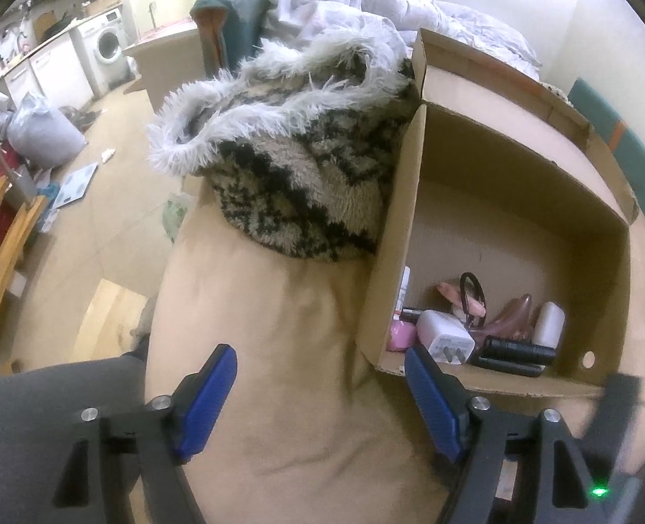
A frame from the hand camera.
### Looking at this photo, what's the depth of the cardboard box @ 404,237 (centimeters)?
Somewhere near 15.1 centimeters.

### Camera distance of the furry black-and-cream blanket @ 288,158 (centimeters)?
Maybe 22.6 centimeters.

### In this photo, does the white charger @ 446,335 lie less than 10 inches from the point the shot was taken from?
yes

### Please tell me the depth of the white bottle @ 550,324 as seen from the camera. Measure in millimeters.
The white bottle @ 550,324 sits about 219 millimeters away.

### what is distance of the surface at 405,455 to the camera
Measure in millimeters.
The surface at 405,455 sits about 181 millimeters away.

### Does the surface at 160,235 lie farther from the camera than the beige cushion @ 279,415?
yes

